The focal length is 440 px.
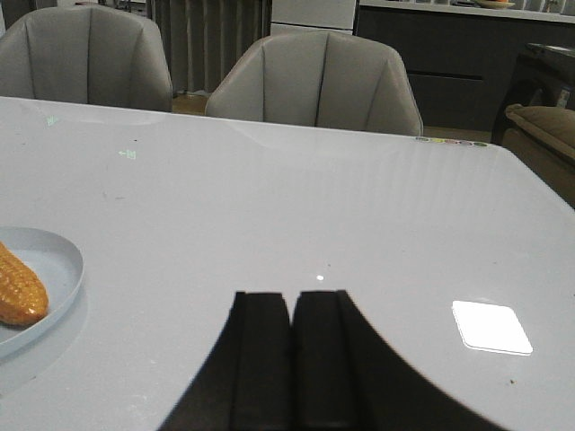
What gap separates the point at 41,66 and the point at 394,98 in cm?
87.6

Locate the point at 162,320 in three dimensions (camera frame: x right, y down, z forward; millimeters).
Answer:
(-102, 95, 369)

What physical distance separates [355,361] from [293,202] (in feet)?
1.657

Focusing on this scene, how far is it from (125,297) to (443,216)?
1.311 feet

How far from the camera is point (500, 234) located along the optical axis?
21.54 inches

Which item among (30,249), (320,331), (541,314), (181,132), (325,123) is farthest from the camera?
(325,123)

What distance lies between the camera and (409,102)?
94.3 centimetres

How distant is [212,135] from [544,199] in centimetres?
54.7

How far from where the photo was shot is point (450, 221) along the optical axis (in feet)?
1.867

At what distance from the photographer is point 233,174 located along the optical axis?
0.650 metres

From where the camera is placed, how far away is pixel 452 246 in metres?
0.511

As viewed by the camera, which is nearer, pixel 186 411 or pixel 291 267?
pixel 186 411

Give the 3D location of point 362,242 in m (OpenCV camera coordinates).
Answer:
(0.089, 0.043, 0.504)

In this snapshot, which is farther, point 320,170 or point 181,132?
point 181,132

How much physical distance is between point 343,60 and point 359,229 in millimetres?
595

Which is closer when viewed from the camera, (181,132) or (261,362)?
(261,362)

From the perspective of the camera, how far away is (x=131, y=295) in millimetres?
394

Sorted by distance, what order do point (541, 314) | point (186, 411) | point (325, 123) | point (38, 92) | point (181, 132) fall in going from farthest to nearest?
point (38, 92) > point (325, 123) > point (181, 132) > point (541, 314) > point (186, 411)

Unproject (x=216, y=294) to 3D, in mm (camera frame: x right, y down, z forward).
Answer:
(-61, 82, 402)

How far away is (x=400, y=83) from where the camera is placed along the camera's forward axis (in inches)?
38.08

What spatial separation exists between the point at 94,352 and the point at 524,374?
12.93 inches

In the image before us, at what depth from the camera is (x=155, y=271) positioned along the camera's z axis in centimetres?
42.7

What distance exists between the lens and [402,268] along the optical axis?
0.464 metres
